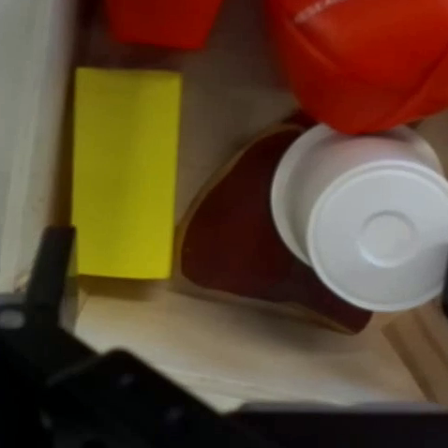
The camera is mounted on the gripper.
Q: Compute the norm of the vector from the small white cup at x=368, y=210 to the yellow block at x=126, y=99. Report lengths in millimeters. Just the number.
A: 68
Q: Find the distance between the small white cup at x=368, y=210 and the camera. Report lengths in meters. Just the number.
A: 0.160
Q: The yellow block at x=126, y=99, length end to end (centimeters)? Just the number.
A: 5.8
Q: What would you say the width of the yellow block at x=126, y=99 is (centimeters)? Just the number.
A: 2.8
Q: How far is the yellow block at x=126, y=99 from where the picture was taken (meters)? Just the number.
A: 0.186
